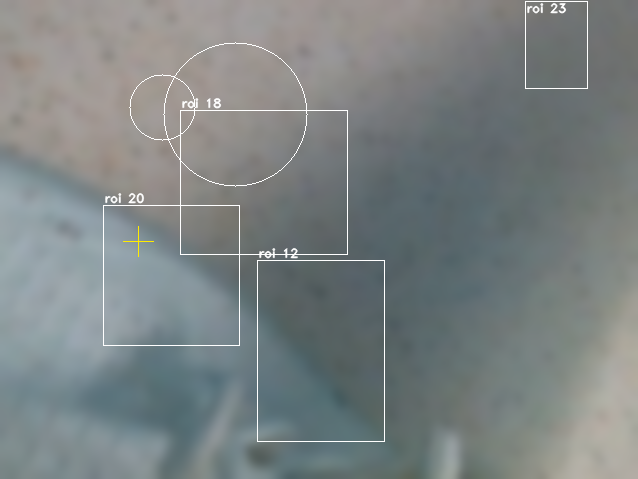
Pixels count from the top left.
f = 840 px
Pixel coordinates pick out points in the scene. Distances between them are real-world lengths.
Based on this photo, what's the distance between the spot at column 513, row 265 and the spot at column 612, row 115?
126 millimetres
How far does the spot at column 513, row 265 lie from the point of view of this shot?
320 millimetres
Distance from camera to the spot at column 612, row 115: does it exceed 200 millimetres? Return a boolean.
True
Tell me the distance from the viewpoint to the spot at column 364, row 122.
300 millimetres
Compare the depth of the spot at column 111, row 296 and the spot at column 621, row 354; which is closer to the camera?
The spot at column 111, row 296
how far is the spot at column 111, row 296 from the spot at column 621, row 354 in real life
220 millimetres
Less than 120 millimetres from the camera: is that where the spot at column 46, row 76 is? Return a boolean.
False
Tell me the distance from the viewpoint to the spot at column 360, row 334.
268 millimetres
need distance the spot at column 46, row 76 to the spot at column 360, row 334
118 millimetres
